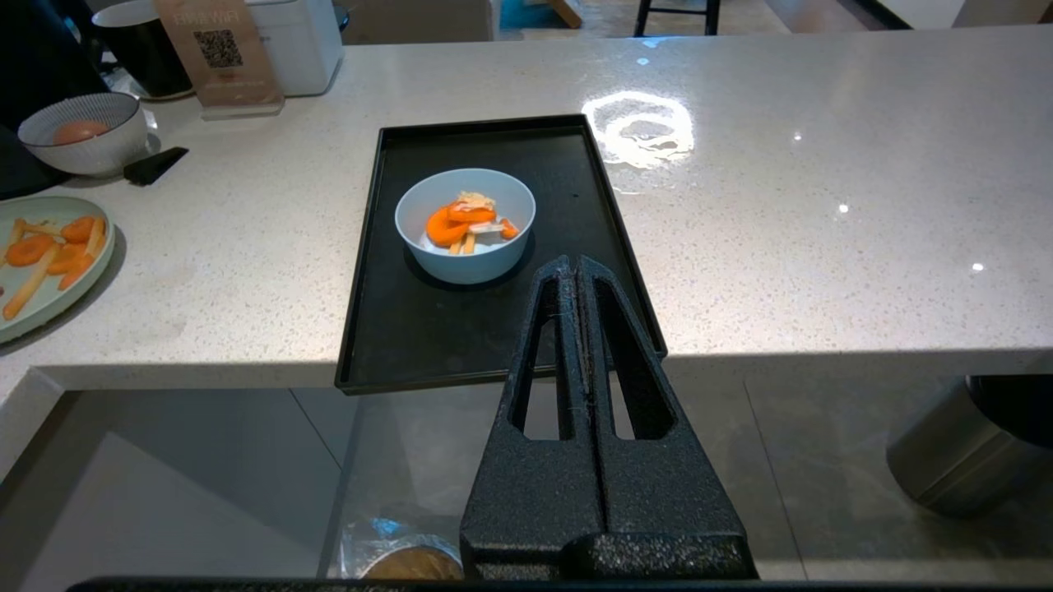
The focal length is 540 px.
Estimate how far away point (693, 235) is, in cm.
52.6
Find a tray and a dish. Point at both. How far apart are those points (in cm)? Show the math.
Tray: at (411, 328), depth ≈ 43.9 cm
Dish: at (466, 224), depth ≈ 48.7 cm
Offset in the image plane ≈ 10.0 cm
Depth offset = 48.7 - 43.9 = 4.8 cm
Straight-line distance = √(offset in the image plane² + depth offset²) = √(10.0² + 4.8²) = 11.1 cm
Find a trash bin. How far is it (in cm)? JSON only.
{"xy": [400, 552], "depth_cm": 84.7}
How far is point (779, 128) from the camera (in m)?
0.66
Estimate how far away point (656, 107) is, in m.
0.69
